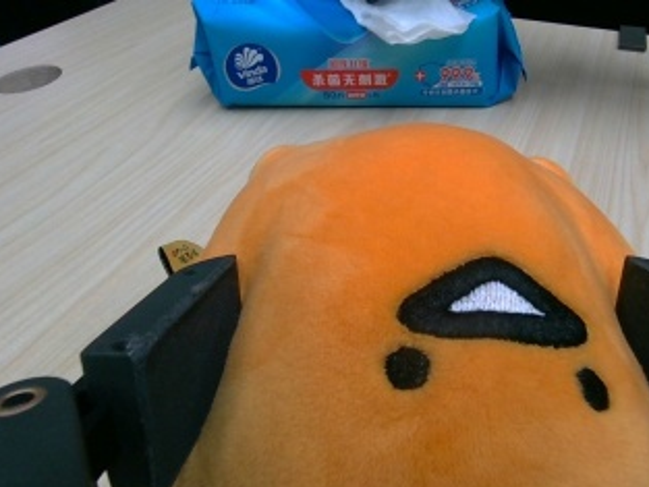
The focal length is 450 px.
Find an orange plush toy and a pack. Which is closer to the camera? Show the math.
Orange plush toy: at (415, 239), depth ≈ 8.3 cm
Pack: at (353, 52), depth ≈ 27.3 cm
Depths: 8.3 < 27.3
Closer to the camera: orange plush toy
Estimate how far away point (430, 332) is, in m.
0.075
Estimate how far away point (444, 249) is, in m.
0.082
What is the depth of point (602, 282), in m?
0.096
